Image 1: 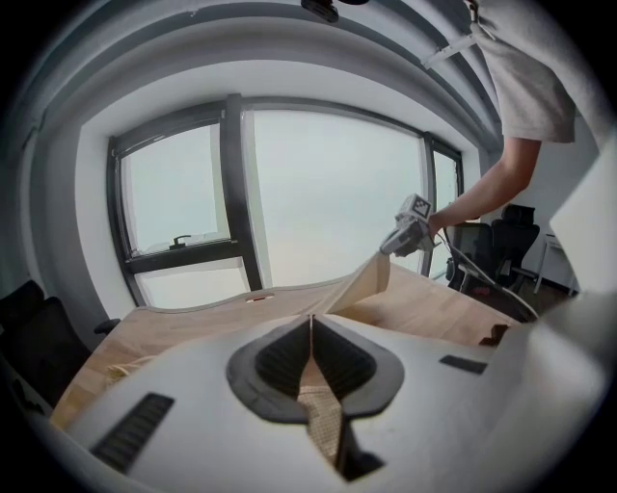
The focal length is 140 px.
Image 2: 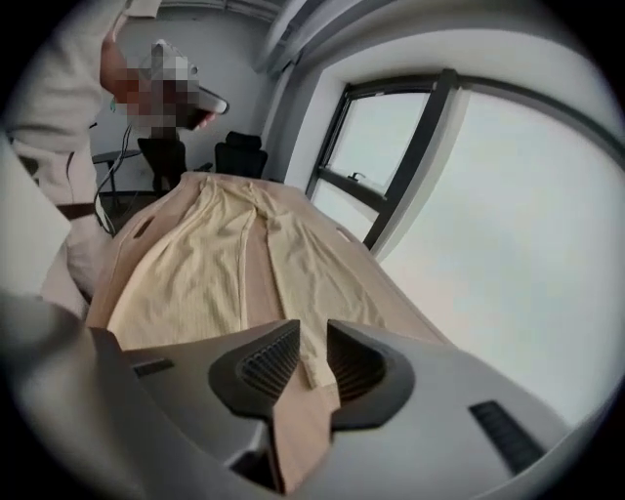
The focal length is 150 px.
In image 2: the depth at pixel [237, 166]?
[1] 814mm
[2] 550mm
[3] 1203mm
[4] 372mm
[3] 1203mm
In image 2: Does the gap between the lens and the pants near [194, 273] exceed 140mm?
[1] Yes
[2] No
[1] Yes
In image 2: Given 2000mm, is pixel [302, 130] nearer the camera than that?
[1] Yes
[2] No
[1] Yes
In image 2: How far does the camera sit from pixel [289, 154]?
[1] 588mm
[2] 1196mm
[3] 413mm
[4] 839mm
[2] 1196mm
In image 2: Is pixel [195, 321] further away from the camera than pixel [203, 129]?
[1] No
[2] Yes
[1] No
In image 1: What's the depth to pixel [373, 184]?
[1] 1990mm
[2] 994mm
[2] 994mm
